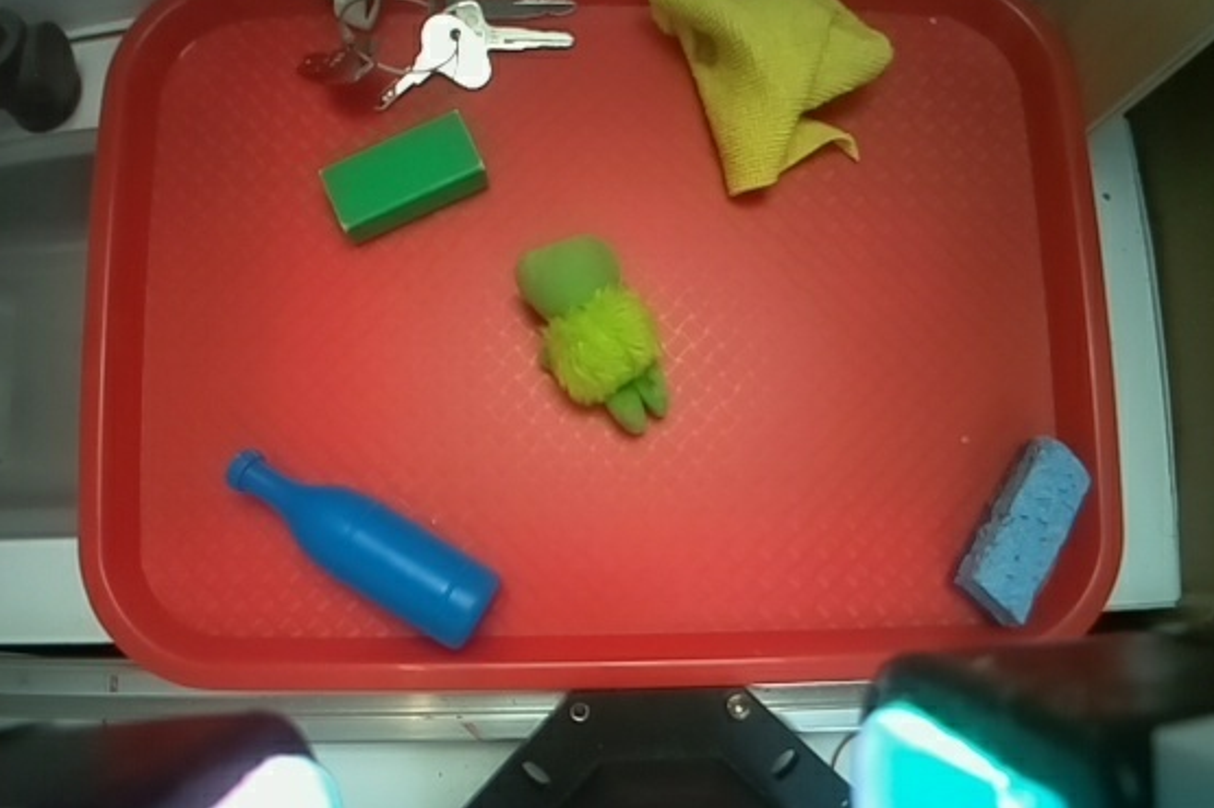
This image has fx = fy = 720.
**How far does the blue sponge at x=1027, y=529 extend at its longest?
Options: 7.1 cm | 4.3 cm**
7.1 cm

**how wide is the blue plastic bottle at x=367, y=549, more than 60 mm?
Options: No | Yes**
No

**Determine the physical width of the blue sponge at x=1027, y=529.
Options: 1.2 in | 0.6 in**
1.2 in

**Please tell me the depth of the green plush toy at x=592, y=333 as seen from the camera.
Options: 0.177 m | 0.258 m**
0.258 m

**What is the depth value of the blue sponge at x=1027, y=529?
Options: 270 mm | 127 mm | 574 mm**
270 mm

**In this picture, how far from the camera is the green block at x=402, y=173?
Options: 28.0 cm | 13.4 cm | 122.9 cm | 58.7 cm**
28.0 cm

